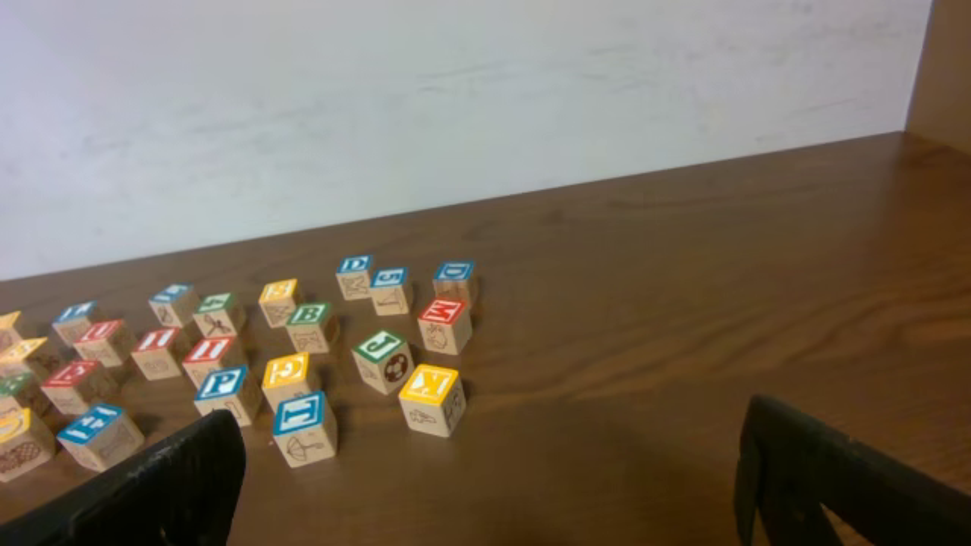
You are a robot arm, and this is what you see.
- If I add a logo on one half, which half keeps it off the yellow-faced cube at (28, 446), right or left?
- Right.
- Would pulling the block at (433, 395) toward the yellow-faced cube at (28, 446) mean dragging it to the right in the image?
- No.
